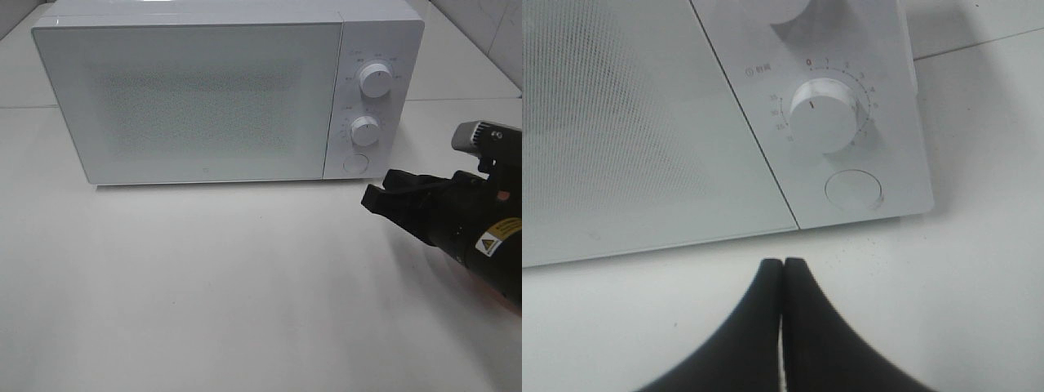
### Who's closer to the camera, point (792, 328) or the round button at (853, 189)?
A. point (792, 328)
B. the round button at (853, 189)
A. point (792, 328)

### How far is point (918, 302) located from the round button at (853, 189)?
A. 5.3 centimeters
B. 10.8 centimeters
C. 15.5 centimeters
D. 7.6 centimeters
D. 7.6 centimeters

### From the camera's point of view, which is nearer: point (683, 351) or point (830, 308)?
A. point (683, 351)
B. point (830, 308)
B. point (830, 308)

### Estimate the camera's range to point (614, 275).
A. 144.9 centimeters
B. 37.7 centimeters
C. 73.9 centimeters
B. 37.7 centimeters

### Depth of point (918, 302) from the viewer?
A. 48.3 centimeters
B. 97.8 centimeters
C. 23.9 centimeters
C. 23.9 centimeters

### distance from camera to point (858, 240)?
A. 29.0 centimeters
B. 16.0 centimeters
A. 29.0 centimeters

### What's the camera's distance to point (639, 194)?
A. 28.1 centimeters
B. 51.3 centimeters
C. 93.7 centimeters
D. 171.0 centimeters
A. 28.1 centimeters

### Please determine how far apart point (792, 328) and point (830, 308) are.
0.9 centimeters.

